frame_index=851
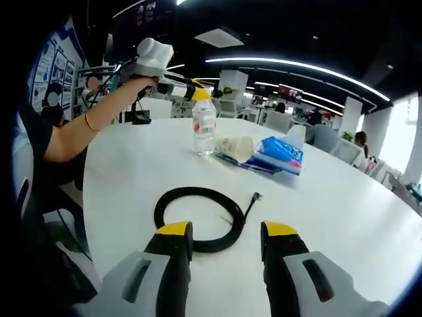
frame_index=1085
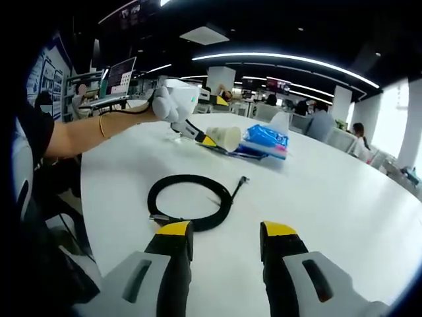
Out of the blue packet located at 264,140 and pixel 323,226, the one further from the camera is the blue packet located at 264,140.
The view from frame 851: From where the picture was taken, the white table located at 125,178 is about 0.23 m away.
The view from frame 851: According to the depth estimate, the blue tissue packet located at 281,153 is 0.32 m from the camera.
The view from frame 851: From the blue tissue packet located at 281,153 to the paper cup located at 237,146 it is 0.11 m.
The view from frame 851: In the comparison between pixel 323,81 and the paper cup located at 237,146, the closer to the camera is the paper cup located at 237,146.
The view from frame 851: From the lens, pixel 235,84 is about 4.52 m away.
